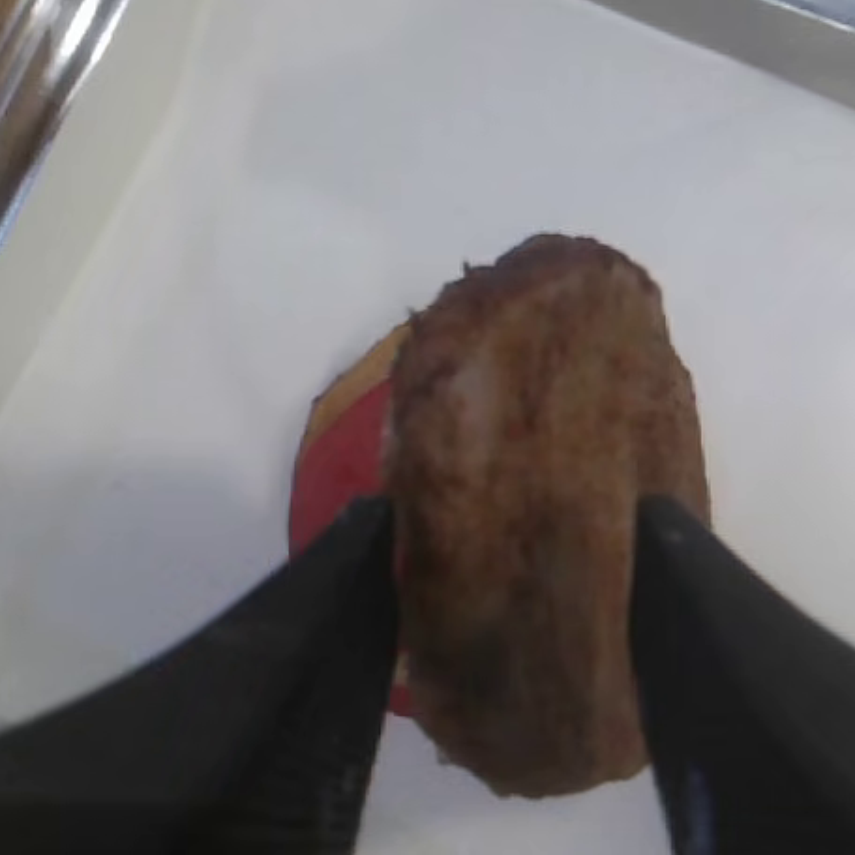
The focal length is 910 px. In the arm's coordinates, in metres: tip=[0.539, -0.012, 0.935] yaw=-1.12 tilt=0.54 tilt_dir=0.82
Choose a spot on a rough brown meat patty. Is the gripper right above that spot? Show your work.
Rough brown meat patty: pixel (533, 520)
Spot straight below the gripper: (515, 564)
Gap right in the image ≈ 0.004 m
Gap up in the image ≈ 0.005 m
Image right, in the arm's axes = (cos(yaw), sin(yaw)) = (cos(-1.12), sin(-1.12)) = (0.436, -0.900)
Image up, in the arm's axes = (-sin(yaw), cos(yaw)) = (0.900, 0.436)
Move = gap right × image right + gap up × image up = 0.004 × (0.436, -0.900) + 0.005 × (0.900, 0.436) = (0.006, -0.001) m
Goal = tip + move = (0.539, -0.012) + (0.006, -0.001) = (0.545, -0.013) m
Length of the move = √(0.006² + (-0.001)²) = 0.006 m
Lined up (within 0.02 m)? 0.006 < 0.02, so yes
